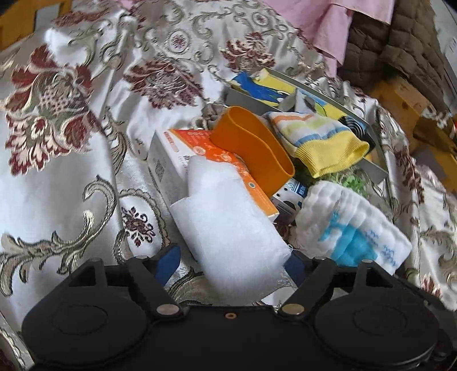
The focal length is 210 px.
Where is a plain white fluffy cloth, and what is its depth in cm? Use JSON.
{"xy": [228, 223], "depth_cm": 13.1}
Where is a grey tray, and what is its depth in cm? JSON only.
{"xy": [374, 168], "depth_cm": 33.5}
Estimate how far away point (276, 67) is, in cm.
51.2
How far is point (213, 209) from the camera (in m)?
0.135
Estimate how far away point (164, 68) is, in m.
0.323
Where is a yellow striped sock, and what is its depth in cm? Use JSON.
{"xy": [322, 143], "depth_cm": 23.2}
